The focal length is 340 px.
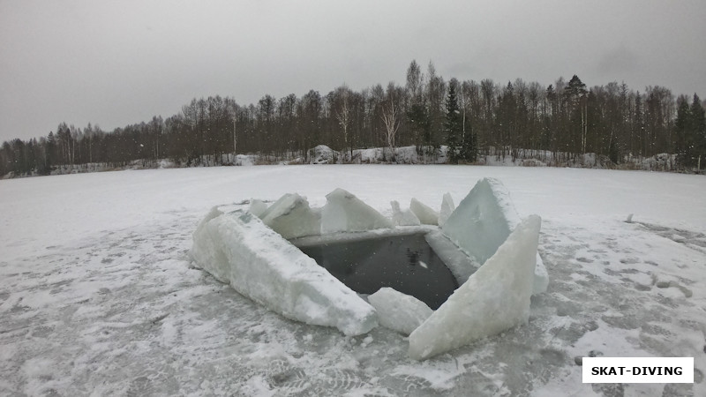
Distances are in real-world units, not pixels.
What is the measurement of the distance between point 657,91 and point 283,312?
5531 centimetres

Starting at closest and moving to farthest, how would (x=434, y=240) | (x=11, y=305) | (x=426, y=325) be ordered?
(x=426, y=325) → (x=11, y=305) → (x=434, y=240)

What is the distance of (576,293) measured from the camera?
294 centimetres

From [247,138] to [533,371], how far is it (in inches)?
1753

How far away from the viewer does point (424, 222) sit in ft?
17.6

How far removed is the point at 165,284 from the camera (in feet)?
10.6

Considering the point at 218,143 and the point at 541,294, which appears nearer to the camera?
the point at 541,294

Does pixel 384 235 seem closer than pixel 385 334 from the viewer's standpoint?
No

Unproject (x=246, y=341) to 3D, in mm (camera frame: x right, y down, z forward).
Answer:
(-693, 934, 2236)

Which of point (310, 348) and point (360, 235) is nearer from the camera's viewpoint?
point (310, 348)

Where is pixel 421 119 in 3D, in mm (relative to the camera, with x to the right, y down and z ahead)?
(6000, -6930, 30109)

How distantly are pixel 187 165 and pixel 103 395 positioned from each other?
39.1 metres

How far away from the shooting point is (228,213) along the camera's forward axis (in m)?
3.57

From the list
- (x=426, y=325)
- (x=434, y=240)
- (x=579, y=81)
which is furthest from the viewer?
(x=579, y=81)

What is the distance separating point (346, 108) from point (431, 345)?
3229 cm

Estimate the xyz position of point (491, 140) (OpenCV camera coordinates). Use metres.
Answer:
(13.78, -5.77, 34.25)

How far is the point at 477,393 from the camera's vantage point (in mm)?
1728

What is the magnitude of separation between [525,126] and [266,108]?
3505cm

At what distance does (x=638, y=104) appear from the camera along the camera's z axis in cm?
3706

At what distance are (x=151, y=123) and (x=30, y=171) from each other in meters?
21.8

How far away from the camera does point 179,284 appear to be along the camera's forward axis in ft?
10.6

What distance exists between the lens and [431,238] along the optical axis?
15.1ft

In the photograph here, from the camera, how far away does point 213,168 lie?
27.9 metres
